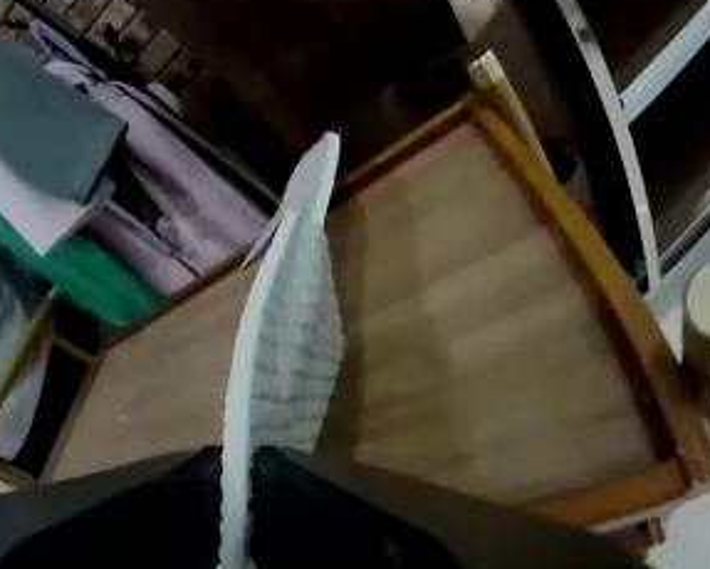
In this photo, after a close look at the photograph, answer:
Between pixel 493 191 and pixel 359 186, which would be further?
pixel 359 186

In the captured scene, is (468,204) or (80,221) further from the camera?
(80,221)

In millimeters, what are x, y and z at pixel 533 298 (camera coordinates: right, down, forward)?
(92, 7, 195)

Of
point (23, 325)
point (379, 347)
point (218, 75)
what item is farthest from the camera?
point (23, 325)

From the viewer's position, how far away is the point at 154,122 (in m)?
0.413

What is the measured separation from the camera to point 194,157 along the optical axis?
1.421ft

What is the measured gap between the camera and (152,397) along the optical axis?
14.84 inches

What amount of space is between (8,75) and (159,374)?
1.241 feet

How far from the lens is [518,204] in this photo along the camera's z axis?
0.755ft

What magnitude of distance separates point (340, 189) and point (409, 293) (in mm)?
141

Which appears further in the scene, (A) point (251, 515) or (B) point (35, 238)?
(B) point (35, 238)

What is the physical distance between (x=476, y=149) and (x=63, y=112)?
385mm

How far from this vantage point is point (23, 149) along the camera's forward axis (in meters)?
0.279

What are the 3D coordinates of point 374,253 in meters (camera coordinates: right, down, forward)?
(0.015, -0.023, 0.281)

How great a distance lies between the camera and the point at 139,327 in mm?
492

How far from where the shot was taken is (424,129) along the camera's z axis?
313 millimetres

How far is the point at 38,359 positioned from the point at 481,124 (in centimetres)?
68.8

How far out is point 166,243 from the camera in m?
0.500

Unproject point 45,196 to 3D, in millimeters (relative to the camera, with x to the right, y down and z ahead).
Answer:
(-331, -98, 310)

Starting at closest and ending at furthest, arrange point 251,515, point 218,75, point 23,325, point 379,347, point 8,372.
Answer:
point 251,515 → point 379,347 → point 218,75 → point 8,372 → point 23,325

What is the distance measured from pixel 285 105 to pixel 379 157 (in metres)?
0.108

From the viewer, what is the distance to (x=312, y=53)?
0.303 meters

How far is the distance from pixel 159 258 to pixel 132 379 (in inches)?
7.26
